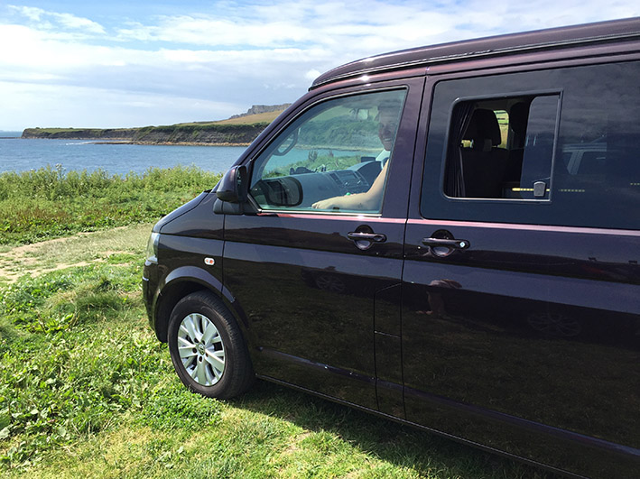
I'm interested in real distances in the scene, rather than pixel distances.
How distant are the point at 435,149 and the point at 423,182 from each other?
17cm

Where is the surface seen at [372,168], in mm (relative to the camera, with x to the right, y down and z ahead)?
(306, -417, 3074)

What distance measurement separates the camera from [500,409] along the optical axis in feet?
7.77

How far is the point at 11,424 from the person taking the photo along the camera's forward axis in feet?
11.2

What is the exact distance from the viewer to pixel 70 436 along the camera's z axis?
3301mm

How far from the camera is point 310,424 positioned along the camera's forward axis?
3.43m

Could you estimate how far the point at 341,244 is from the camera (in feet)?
9.21

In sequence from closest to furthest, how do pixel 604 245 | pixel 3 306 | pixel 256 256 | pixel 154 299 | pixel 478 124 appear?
pixel 604 245 → pixel 478 124 → pixel 256 256 → pixel 154 299 → pixel 3 306

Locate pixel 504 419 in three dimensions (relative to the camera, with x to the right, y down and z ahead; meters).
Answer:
(0.83, 0.81, 2.36)

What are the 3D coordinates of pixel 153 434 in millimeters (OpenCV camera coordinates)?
(-1057, 1241, 3346)

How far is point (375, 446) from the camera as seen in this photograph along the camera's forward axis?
10.3ft

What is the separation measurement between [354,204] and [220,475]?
168 cm

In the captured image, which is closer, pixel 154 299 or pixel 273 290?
pixel 273 290

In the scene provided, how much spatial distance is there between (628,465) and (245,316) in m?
2.15

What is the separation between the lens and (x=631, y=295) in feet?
6.43

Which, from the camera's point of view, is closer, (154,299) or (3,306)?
(154,299)

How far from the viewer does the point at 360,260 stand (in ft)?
8.95

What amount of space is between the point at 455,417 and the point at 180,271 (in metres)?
2.08

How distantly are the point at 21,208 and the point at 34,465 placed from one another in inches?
531

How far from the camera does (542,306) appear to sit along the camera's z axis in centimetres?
217

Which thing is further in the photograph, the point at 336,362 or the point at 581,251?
the point at 336,362

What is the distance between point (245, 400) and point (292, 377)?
0.65m

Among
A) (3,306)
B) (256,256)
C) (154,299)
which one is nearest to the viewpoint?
(256,256)
